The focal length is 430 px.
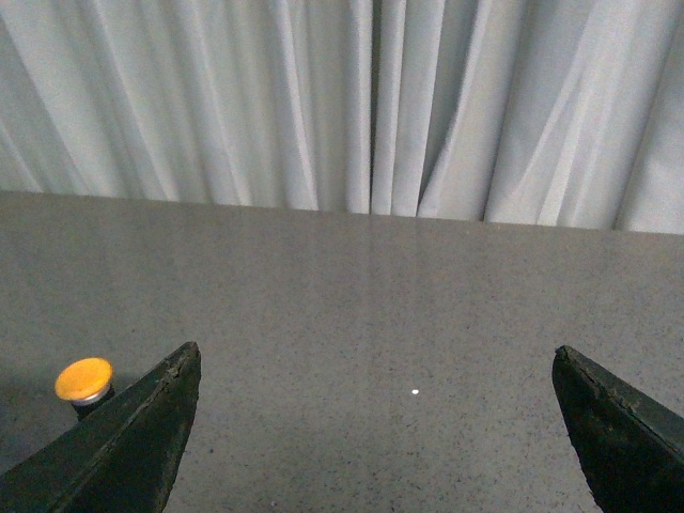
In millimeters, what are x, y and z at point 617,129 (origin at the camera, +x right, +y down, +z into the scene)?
(357, -172, 548)

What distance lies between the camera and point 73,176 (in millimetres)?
788

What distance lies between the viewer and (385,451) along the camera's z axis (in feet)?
1.099

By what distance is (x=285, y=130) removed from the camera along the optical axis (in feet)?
2.083

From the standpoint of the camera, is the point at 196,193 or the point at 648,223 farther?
the point at 196,193

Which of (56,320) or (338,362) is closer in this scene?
(338,362)

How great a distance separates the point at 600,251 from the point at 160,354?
56.5cm

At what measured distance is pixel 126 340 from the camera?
17.82 inches

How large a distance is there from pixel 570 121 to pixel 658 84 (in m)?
0.111

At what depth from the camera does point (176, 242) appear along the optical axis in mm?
632

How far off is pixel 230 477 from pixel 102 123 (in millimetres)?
677

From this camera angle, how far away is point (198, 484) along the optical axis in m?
0.316

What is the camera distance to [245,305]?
49.8 cm

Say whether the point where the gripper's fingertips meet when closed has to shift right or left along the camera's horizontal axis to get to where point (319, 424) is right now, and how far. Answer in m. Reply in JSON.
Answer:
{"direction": "left", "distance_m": 0.028}

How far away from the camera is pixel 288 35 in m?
0.549

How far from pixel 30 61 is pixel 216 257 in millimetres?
444

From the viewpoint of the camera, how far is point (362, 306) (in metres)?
0.490

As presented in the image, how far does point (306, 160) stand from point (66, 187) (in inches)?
19.49

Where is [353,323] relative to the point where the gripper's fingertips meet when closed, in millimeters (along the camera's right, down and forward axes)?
(4, 45, 367)

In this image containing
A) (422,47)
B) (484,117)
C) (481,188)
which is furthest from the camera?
(481,188)

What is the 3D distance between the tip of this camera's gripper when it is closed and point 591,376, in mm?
45

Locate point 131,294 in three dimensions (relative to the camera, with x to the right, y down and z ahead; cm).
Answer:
(-26.0, 4.1, 52.3)

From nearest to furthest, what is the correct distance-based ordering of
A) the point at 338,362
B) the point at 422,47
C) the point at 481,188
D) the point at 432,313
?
1. the point at 338,362
2. the point at 432,313
3. the point at 422,47
4. the point at 481,188

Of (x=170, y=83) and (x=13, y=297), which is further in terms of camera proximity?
(x=170, y=83)

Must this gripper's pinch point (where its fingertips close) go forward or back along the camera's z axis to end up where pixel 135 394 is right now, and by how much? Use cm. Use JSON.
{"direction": "back", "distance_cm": 2.3}

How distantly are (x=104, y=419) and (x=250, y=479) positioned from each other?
285 millimetres

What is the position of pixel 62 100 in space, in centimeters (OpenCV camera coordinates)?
(-46.8, -26.9, 70.4)
